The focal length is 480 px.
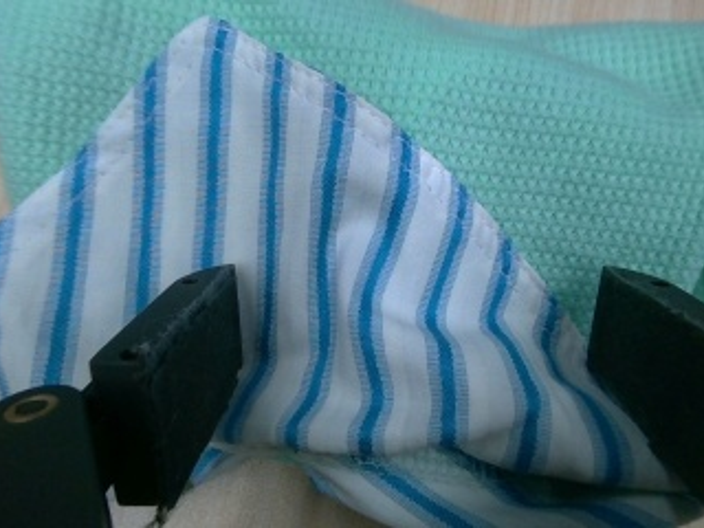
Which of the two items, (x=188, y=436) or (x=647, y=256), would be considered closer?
(x=188, y=436)

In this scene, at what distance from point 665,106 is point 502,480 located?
0.097 metres

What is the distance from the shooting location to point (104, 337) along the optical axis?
0.096 metres

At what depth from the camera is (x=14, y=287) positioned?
95mm

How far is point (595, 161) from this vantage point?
110mm

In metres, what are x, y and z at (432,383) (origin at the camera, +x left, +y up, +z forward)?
(-0.015, -0.023, 0.090)

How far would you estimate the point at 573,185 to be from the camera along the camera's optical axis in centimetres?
10.9

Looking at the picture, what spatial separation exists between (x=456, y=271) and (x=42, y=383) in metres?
0.084

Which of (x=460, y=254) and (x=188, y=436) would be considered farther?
(x=460, y=254)

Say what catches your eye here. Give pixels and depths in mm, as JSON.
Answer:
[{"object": "striped cloth", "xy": [326, 287], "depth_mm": 96}, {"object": "green cloth", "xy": [568, 133], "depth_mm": 111}]

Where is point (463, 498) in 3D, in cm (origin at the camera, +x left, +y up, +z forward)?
(-2.1, -4.5, 9.0)

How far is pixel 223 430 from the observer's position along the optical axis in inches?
3.68

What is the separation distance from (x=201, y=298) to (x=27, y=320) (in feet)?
0.138

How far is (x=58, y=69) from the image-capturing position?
0.118m

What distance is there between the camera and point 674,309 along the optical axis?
0.236 ft

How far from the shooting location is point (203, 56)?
9.5 cm

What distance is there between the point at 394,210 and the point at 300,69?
3.4 cm
